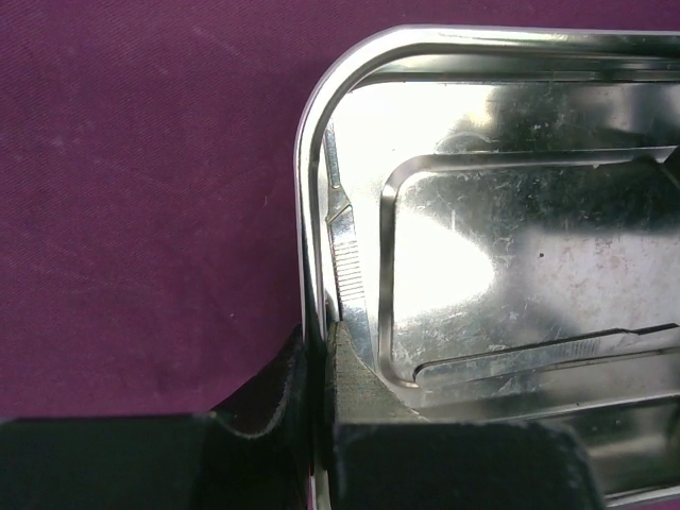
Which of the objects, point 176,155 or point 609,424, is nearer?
point 176,155

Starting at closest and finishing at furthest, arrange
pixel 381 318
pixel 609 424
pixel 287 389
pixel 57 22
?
pixel 287 389 < pixel 57 22 < pixel 381 318 < pixel 609 424

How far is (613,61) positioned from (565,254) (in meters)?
0.07

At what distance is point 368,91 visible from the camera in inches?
5.02

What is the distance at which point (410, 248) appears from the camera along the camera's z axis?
0.15 meters

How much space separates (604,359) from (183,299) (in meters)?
0.17

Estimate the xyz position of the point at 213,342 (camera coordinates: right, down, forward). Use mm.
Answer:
(-49, 31, 150)

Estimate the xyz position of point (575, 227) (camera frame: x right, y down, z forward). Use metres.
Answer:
(0.085, -0.011, 0.154)

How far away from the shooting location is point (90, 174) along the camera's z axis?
0.12 meters

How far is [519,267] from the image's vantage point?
0.16 meters

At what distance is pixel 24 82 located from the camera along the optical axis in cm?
11.3

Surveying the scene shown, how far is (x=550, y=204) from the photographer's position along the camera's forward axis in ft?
0.49

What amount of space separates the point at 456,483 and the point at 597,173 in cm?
15.2

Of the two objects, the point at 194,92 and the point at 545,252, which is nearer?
the point at 194,92

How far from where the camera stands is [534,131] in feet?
0.46

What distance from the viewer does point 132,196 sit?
12.8cm

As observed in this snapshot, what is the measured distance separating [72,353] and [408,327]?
11.9 centimetres

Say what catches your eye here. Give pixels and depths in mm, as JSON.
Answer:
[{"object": "tray", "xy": [305, 159], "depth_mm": 111}]
